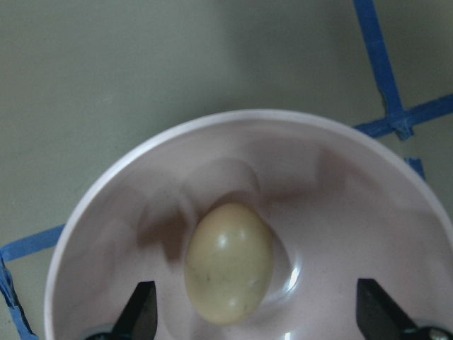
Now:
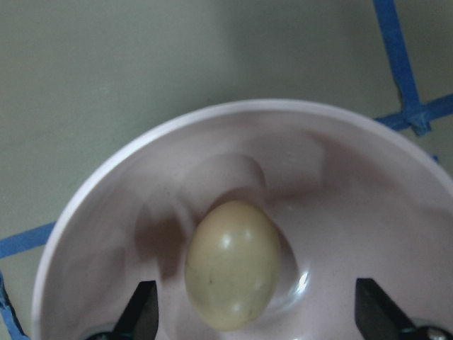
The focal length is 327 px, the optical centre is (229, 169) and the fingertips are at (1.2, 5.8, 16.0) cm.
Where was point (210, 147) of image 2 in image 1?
[207, 153]
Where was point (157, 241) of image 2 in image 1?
[158, 240]
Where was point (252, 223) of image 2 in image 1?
[246, 224]
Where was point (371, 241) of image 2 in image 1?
[358, 239]
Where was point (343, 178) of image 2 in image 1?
[331, 182]
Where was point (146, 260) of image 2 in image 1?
[147, 259]
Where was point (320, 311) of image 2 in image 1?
[312, 306]
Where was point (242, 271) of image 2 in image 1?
[237, 269]
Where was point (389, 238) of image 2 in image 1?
[376, 236]
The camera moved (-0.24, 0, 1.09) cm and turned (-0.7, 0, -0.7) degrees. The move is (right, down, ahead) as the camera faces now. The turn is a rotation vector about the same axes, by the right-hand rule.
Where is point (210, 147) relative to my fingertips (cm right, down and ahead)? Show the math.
In image 1: (207, 153)
Lens distortion: small
Without the rotation = (207, 153) rotated by (0.7, 0, 0.7) degrees = (207, 149)
Parallax in x = 207 - 210 = -3 px, too small to triangulate
Depth ≈ 15.9 cm
Right of the camera = (x - centre x) × depth / focal length = (210 - 229) × 15.9 / 327 = -0.9 cm
Down from the camera = (y - centre y) × depth / focal length = (147 - 169) × 15.9 / 327 = -1.1 cm
From the fingertips = (right, down, depth) - fingertips = (-0.9, -1.1, 15.9) - (1.2, 5.8, 16.0) = (-2.1, -6.9, -0.1) cm
Would the fingertips close on that exact spot? no
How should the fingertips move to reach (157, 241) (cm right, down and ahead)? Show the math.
In image 1: (158, 240)
Lens distortion: small
Without the rotation = (158, 240) rotated by (0.7, 0, 0.7) degrees = (157, 235)
Parallax in y = 235 - 241 = -6 px, too small to triangulate
Depth ≈ 16.3 cm
Right of the camera = (x - centre x) × depth / focal length = (157 - 229) × 16.3 / 327 = -3.6 cm
Down from the camera = (y - centre y) × depth / focal length = (241 - 169) × 16.3 / 327 = 3.6 cm
From the fingertips = (right, down, depth) - fingertips = (-3.6, 3.6, 16.3) - (1.2, 5.8, 16.0) = (-4.8, -2.2, 0.3) cm
Would the fingertips close on that exact spot? no
